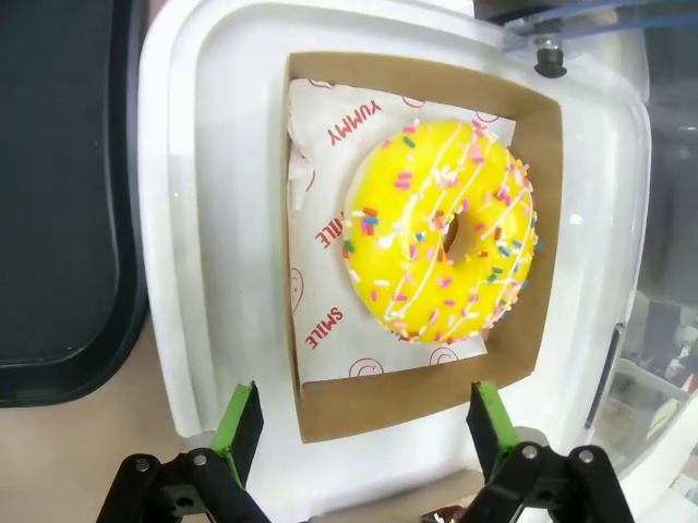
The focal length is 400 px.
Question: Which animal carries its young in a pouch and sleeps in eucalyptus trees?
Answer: The koala carries its young in a pouch and sleeps in eucalyptus trees.

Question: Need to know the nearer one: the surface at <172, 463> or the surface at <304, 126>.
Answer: The surface at <172, 463>

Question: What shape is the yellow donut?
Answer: It is a round ring with a hole in the middle.

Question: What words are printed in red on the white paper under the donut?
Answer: The paper is printed with the words "YUMMY" and "SMILE".

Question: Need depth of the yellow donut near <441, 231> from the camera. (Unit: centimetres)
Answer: 14.2 cm

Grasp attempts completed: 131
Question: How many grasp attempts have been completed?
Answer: 131 grasp attempts

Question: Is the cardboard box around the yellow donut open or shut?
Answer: It is open.

